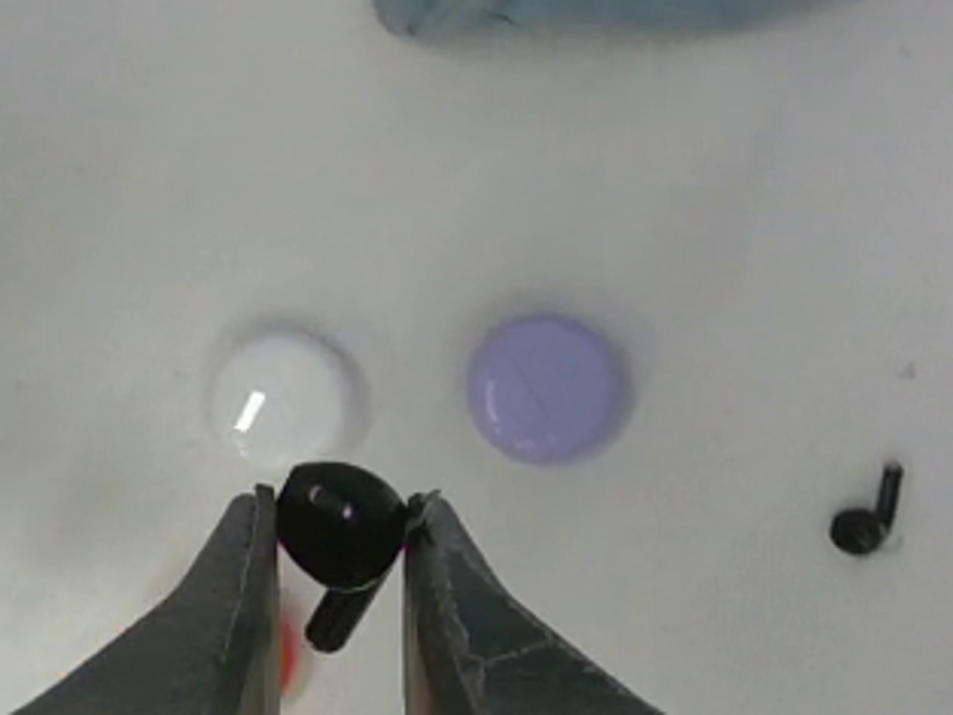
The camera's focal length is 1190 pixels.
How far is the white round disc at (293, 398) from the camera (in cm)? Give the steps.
Actual size ~ 5.1 cm
Endpoints: (211, 398), (360, 398)
Apparent size = 360 - 211 = 149 px
Depth = focal length * actual size / apparent size = 1190 * 5.1 / 149 = 40.7 cm
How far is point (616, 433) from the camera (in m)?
0.393
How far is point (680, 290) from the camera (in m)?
0.395
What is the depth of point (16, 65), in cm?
43.3
